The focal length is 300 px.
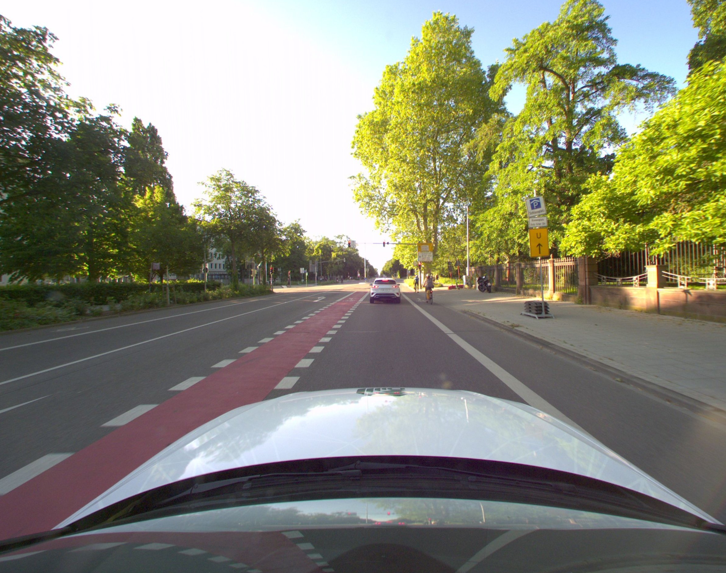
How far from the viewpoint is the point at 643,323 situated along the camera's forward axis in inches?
289

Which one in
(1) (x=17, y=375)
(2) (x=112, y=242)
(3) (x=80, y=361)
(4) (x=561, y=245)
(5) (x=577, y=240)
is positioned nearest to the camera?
(1) (x=17, y=375)

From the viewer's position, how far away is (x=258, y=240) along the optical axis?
28.1 m

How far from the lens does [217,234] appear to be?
26.5 m

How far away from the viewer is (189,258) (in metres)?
32.3

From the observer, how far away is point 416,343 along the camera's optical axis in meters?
6.79

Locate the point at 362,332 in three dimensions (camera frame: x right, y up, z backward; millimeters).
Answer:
(1, -1233, -8201)

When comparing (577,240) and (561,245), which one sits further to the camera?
(561,245)

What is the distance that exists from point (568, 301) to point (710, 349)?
336 inches

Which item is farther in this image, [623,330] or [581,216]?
[581,216]

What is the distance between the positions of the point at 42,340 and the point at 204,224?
58.0ft

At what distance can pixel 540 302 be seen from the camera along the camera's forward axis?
44.3 feet

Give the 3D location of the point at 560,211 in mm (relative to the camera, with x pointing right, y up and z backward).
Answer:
(10540, 3944, -15189)

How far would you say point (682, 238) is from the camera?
7181 millimetres

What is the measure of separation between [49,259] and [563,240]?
30.1 m

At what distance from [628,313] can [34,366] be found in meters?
14.8

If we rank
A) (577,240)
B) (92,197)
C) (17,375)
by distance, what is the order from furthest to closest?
(92,197) → (577,240) → (17,375)

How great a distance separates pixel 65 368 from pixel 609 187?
1434 centimetres

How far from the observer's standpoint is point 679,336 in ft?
19.4

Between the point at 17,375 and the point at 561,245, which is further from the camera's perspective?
the point at 561,245

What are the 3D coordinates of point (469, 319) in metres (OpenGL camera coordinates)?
(3.77, -1.14, -10.36)

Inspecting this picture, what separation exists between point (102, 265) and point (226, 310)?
13.8m

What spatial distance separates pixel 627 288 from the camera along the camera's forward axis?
9694 millimetres
